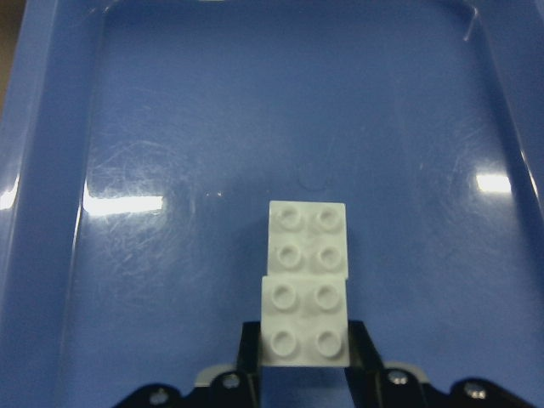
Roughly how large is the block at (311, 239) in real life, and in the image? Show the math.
True size ≈ 3.1 cm
Edge pixels: (269, 238), (346, 240)
Size in pixels = sqrt((346 - 269)^2 + (240 - 238)^2) = 77 px
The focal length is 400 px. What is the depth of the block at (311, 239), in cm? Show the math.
Depth = focal length * true size / size in pixels = 400 * 3.1 / 77 = 16.1 cm
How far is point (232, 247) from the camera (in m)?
0.179
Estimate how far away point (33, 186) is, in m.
0.160
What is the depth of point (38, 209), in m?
0.161
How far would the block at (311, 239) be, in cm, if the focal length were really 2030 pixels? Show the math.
Depth = focal length * true size / size in pixels = 2030 * 3.1 / 77 = 81.7 cm
